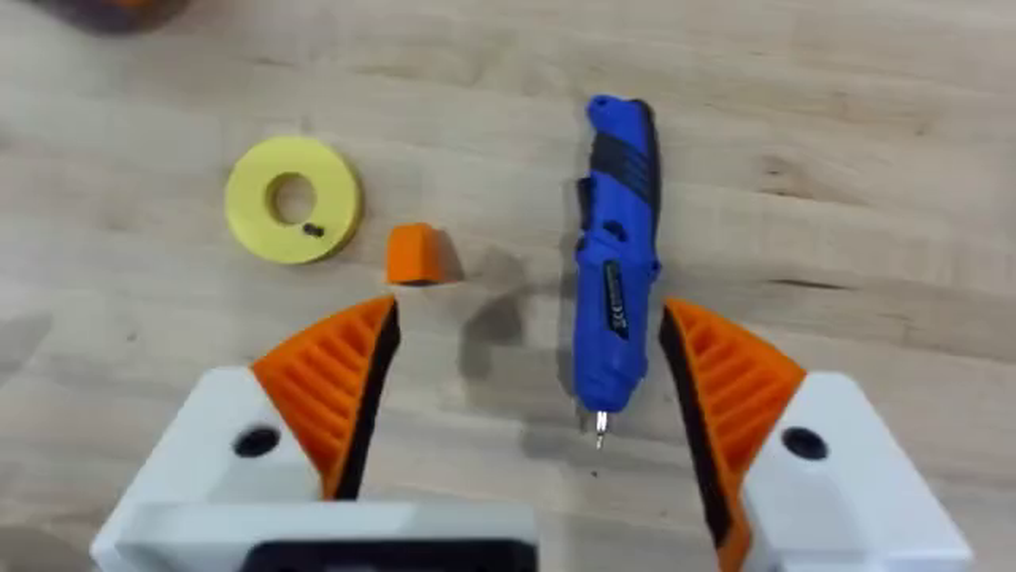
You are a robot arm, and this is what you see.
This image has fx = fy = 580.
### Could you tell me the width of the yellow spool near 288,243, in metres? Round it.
Around 0.09 metres, I'd say.

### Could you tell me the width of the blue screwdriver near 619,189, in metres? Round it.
Around 0.05 metres, I'd say.

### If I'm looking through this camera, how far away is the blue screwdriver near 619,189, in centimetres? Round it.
Close to 37 centimetres.

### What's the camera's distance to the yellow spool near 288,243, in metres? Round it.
Roughly 0.39 metres from the viewpoint.

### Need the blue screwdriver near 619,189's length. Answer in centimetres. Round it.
That's around 20 centimetres.

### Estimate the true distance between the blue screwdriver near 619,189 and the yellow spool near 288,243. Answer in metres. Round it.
Roughly 0.22 metres in a straight line.

